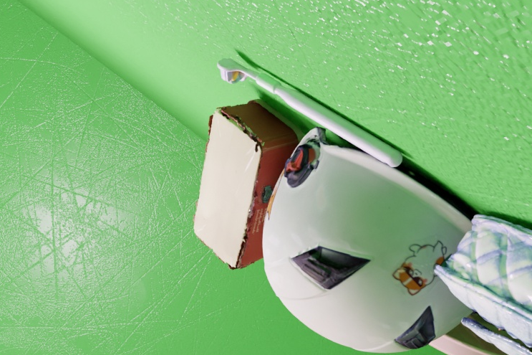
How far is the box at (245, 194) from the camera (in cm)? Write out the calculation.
Edges: (262, 104), (215, 253)
True size ≈ 16.6 cm
Size in pixels = sqrt((262 - 215)^2 + (253 - 104)^2) = 156 px
Focal length ≈ 660 px
Distance from the camera = focal length * true size / size in pixels = 660 * 16.6 / 156 = 70.2 cm
